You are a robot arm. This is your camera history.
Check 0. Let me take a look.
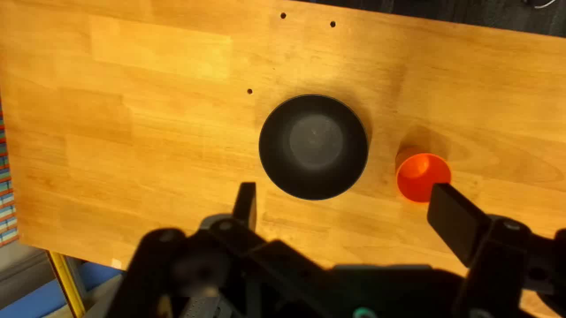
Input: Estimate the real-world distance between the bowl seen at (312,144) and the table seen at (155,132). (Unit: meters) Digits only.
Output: 0.308
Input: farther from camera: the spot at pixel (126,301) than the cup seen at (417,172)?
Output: No.
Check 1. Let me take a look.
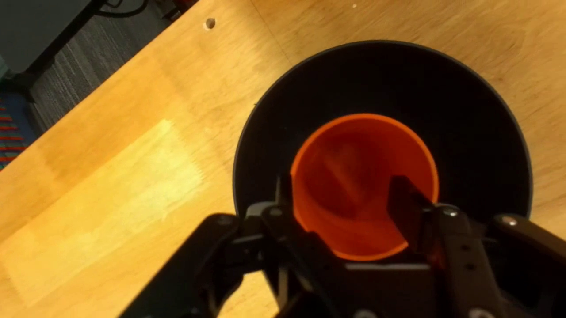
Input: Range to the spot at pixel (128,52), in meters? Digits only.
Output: 1.221
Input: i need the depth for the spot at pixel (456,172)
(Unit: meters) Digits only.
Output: 0.208
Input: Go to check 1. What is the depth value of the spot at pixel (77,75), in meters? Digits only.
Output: 1.289
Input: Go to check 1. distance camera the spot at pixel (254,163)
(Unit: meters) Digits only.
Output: 0.215
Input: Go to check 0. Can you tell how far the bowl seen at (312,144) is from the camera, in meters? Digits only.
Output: 0.572
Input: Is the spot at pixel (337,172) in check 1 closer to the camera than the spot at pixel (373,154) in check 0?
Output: Yes.
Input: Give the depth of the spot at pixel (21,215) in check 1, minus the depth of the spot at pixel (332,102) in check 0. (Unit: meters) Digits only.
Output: -0.147
